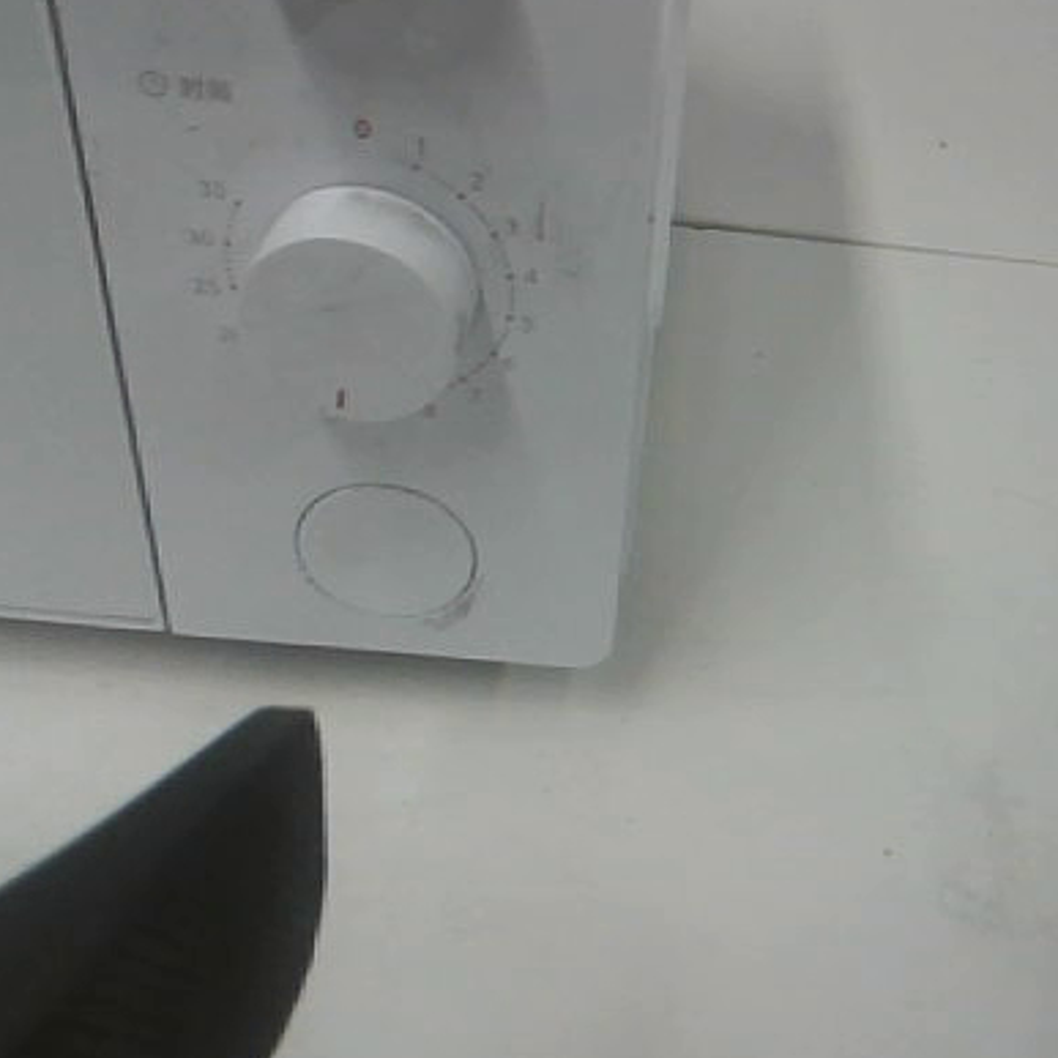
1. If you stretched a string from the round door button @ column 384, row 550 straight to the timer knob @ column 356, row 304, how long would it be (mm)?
66 millimetres
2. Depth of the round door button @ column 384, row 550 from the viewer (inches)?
10.7 inches
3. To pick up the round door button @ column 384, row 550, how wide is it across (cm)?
3.5 centimetres
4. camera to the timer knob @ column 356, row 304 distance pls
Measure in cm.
22.2 centimetres
